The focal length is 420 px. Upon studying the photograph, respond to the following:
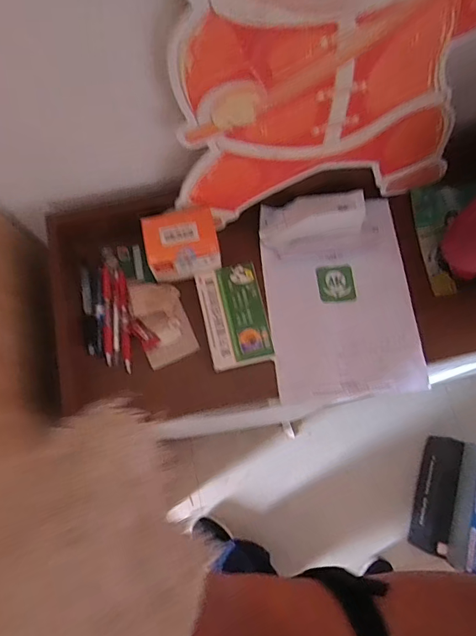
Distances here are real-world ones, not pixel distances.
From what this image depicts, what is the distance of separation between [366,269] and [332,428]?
709 millimetres

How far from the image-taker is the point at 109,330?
58.5 centimetres

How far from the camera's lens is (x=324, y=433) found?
1205 millimetres

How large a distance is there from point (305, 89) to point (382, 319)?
1.037 feet

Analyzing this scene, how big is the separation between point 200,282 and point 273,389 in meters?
0.181

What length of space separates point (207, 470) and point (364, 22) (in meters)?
1.085

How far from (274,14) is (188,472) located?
1077mm

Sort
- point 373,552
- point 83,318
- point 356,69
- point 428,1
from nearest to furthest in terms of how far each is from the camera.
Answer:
point 428,1, point 356,69, point 83,318, point 373,552

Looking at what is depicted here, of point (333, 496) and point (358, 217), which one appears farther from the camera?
point (333, 496)

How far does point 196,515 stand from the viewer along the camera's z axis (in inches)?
44.91

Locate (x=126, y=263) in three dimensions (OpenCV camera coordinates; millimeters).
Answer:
(-165, -80, 621)

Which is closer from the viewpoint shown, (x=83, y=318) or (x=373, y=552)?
(x=83, y=318)

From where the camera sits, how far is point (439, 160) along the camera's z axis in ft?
1.963

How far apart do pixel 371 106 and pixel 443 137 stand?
15.1 centimetres

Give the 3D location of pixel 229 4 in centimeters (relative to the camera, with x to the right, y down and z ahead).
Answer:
(-0.7, -26.1, 35.0)

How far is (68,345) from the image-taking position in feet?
1.720

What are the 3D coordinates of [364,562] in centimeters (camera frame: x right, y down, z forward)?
(33.4, 64.6, 111.5)

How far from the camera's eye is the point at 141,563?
0.497 feet

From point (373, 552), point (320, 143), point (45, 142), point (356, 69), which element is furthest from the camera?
point (373, 552)

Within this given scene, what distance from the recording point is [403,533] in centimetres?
110.8

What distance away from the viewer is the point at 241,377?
1.901 feet

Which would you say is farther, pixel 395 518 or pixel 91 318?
pixel 395 518

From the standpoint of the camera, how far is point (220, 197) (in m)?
0.573
